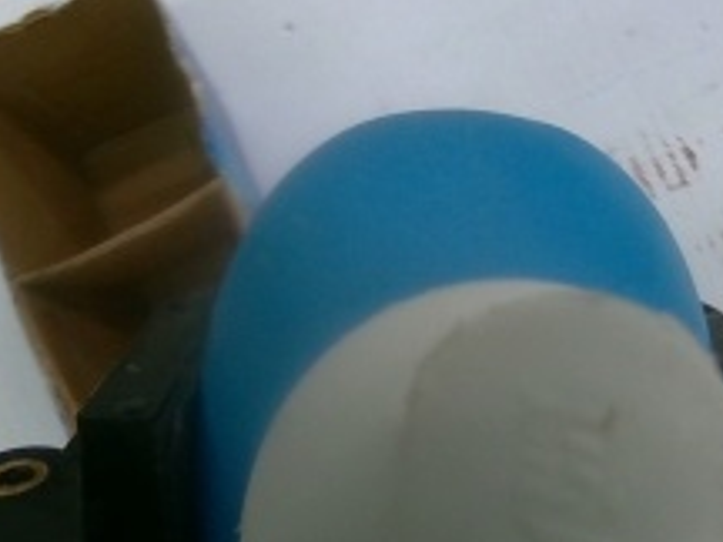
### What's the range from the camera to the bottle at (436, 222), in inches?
2.9 in

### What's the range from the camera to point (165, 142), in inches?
18.0 in

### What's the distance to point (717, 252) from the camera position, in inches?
17.9 in

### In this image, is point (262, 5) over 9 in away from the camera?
Yes

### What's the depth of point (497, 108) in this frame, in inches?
18.2 in

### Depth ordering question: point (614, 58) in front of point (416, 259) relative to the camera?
No

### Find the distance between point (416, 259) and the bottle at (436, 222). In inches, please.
0.2 in

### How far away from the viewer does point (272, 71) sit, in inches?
18.3 in

